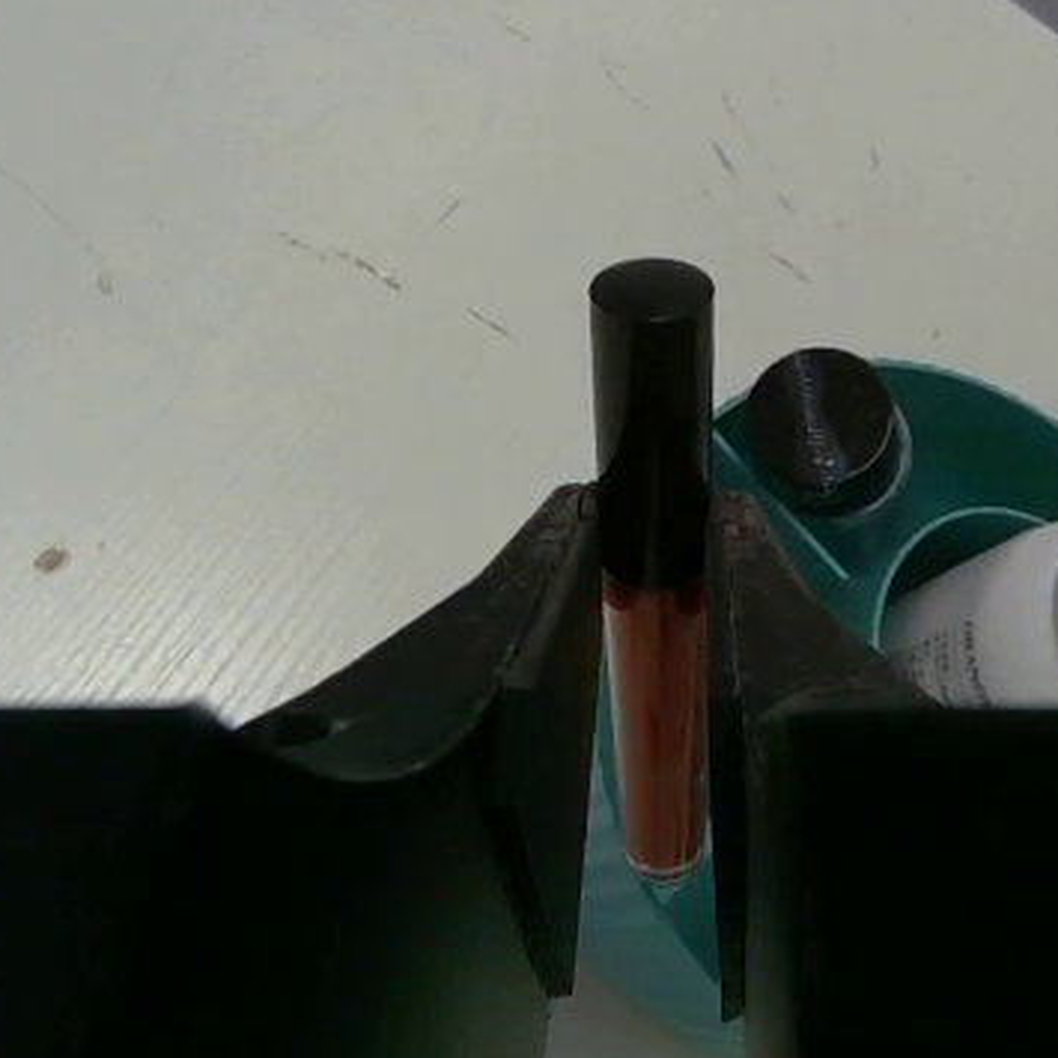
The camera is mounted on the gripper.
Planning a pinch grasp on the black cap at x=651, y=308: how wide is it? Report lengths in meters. 0.013m
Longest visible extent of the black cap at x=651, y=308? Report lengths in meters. 0.038m
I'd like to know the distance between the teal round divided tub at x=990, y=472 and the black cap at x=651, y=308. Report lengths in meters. 0.179m
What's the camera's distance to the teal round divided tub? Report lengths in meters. 0.281m
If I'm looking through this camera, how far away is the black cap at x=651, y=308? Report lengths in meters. 0.121m
